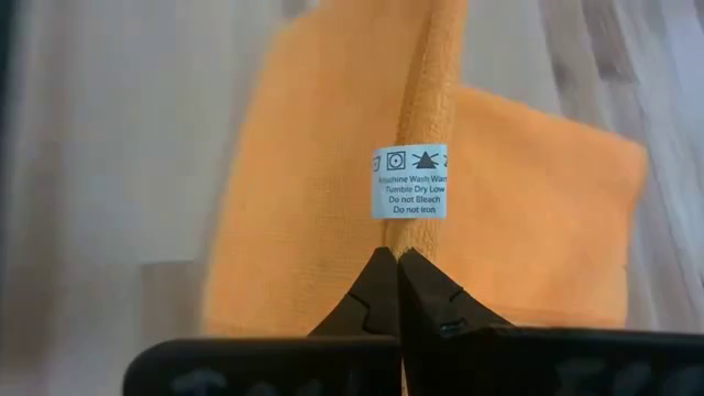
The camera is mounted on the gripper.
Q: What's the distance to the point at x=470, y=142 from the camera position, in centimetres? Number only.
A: 22.2
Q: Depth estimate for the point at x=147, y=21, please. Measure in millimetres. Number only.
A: 190
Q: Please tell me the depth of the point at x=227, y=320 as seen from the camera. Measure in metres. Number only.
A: 0.163
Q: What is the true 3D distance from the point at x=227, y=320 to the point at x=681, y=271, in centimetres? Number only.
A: 30.3
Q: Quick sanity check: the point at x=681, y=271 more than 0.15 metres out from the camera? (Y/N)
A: Y
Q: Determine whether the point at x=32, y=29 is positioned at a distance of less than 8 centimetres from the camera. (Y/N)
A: N
